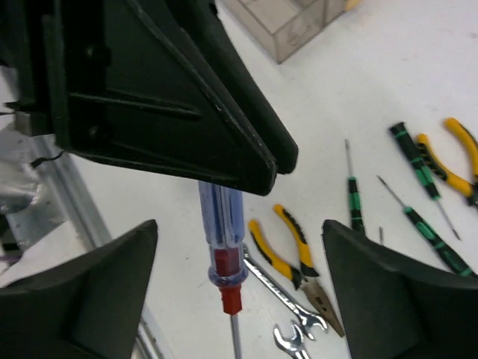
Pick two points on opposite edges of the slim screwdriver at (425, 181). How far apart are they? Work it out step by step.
Actual size ≈ 14.2 cm
Opposite edges: (395, 125), (456, 237)
Apparent size = √((456 − 395)² + (237 − 125)²) = 128 px
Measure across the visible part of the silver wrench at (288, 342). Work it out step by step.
Actual size ≈ 3.2 cm
Opposite edges: (277, 346), (303, 338)
Apparent size = √((303 − 277)² + (346 − 338)²) = 27 px
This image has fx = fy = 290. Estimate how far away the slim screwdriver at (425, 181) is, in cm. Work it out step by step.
Depth = focal length × actual size / apparent size = 290 × 14.2 / 128 = 32.2 cm
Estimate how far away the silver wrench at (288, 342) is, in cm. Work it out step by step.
Depth = focal length × actual size / apparent size = 290 × 3.2 / 27 = 34.4 cm
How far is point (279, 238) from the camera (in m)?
0.362
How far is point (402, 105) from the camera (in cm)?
35.8
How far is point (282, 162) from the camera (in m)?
0.123
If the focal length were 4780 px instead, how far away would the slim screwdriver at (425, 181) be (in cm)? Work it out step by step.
Depth = focal length × actual size / apparent size = 4780 × 14.2 / 128 = 530.3 cm
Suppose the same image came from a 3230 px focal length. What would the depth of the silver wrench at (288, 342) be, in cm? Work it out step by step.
Depth = focal length × actual size / apparent size = 3230 × 3.2 / 27 = 382.8 cm
